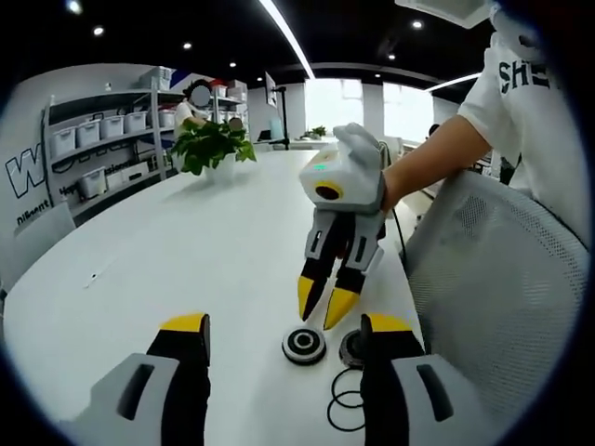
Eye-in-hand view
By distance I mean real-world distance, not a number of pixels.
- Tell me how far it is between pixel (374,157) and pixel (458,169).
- The vector from pixel (374,157) to pixel (458,169) has a length of 21.0 centimetres.
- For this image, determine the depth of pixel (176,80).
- The range from the camera to pixel (176,80) is 227.9 centimetres.
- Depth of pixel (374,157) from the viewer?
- From where the picture was taken, pixel (374,157) is about 15.7 centimetres away.
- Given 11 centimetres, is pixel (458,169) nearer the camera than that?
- no
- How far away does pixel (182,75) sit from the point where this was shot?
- Pixel (182,75) appears at a camera distance of 237.6 centimetres.
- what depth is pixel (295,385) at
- The depth of pixel (295,385) is 13.9 centimetres.
